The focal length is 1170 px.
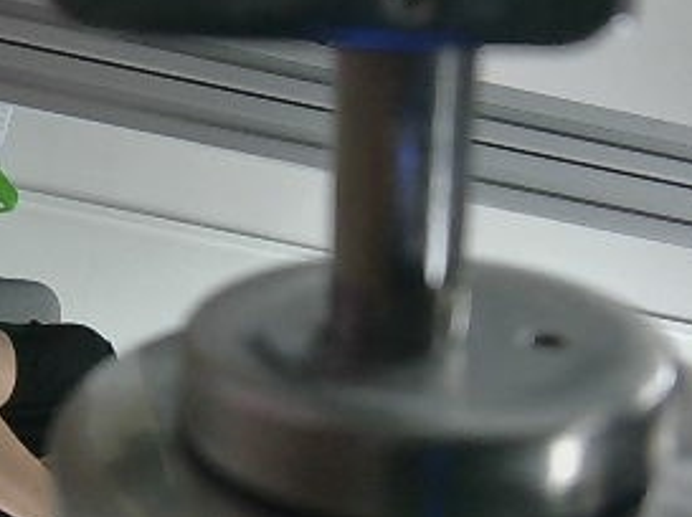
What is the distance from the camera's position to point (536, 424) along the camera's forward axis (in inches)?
5.67

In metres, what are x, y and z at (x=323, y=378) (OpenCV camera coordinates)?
(-0.003, 0.015, 0.149)

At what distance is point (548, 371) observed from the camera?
161 mm

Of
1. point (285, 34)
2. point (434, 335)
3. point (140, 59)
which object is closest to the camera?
point (285, 34)

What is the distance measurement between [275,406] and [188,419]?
0.017 m

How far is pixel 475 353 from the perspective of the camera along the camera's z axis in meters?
0.164

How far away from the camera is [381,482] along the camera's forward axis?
0.140 m

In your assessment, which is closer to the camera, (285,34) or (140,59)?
(285,34)

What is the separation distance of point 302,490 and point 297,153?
1.525 feet

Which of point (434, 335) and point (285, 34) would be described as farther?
point (434, 335)

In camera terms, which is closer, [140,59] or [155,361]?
[155,361]

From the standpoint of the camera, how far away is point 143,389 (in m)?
0.174

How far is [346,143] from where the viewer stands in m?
0.152

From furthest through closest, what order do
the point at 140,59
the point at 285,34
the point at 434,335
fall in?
the point at 140,59
the point at 434,335
the point at 285,34

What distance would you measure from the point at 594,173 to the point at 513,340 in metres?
0.461

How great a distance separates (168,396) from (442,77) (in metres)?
0.060

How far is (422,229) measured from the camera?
155 mm

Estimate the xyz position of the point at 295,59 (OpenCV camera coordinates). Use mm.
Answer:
(-26, -100, 599)

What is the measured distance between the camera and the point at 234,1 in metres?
0.132

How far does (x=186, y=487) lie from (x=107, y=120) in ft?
1.506

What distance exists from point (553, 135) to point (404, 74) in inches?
18.94

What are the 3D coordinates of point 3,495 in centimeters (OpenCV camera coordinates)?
(-36.9, 25.6, 122.8)

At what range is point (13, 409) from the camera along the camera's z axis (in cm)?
133.0
